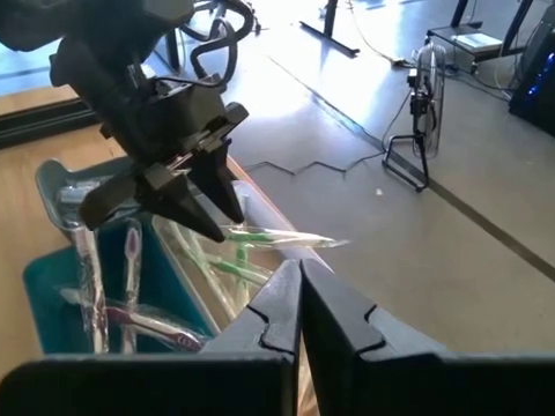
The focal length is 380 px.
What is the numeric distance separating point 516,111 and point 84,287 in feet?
9.479

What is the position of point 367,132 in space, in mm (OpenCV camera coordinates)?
(531, -449, 2232)

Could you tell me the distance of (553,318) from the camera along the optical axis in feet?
4.641

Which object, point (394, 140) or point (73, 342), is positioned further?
point (394, 140)

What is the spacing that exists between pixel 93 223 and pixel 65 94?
1.764ft

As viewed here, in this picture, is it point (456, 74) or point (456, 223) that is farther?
point (456, 74)

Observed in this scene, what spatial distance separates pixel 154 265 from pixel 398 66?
117.54 inches

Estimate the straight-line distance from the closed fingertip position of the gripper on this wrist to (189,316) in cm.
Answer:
25.1

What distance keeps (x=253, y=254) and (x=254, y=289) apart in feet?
0.178

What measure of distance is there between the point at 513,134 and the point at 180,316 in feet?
8.440

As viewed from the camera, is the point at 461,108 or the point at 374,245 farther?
the point at 461,108

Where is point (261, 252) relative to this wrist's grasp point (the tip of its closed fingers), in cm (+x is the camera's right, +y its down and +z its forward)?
(-2.6, 3.4, 33.5)

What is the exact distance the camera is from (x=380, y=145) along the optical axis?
2.151 m

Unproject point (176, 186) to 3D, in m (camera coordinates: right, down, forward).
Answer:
(-0.082, -0.017, 0.302)

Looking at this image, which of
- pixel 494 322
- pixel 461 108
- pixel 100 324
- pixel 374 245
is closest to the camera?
pixel 100 324

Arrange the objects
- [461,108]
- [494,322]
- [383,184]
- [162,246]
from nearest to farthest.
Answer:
1. [162,246]
2. [494,322]
3. [383,184]
4. [461,108]

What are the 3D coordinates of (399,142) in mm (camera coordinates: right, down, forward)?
(697, -374, 2155)

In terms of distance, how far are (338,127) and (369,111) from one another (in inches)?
11.80

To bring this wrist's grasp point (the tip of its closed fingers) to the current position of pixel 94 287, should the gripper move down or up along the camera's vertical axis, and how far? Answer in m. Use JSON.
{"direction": "down", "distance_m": 0.056}

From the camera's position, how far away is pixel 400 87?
268.3 centimetres

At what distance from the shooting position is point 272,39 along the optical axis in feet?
10.327

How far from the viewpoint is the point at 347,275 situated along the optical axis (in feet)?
4.921

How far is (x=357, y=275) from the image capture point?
4.929ft

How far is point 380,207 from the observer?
178.7 centimetres

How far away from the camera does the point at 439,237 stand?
1.670m

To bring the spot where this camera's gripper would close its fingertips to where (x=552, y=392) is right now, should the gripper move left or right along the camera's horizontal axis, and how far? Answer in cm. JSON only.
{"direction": "right", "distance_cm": 1.8}

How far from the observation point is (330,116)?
2.356 m
